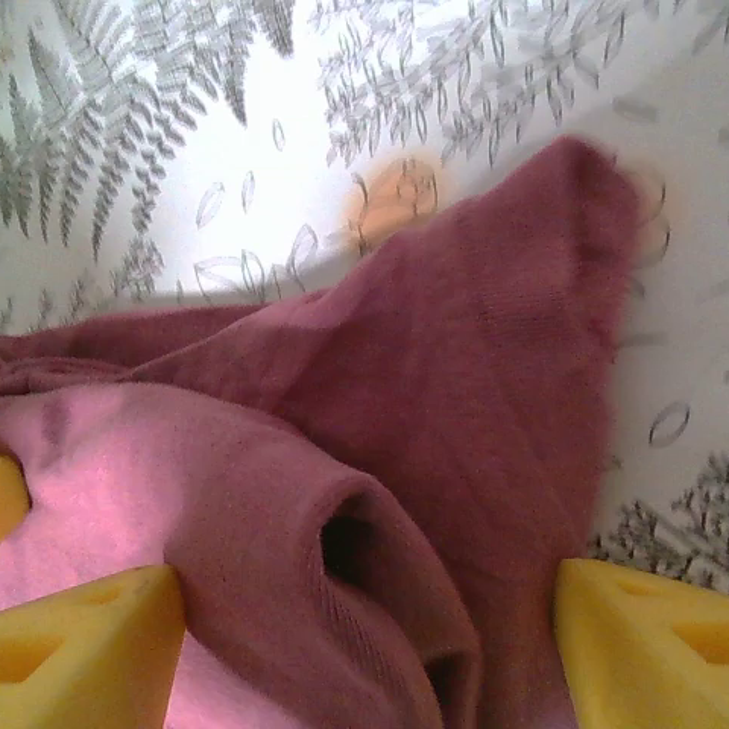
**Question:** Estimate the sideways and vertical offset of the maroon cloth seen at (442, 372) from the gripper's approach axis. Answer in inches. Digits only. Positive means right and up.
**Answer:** (0.5, 1.1)

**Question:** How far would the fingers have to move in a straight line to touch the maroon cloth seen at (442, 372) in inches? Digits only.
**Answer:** 1.5

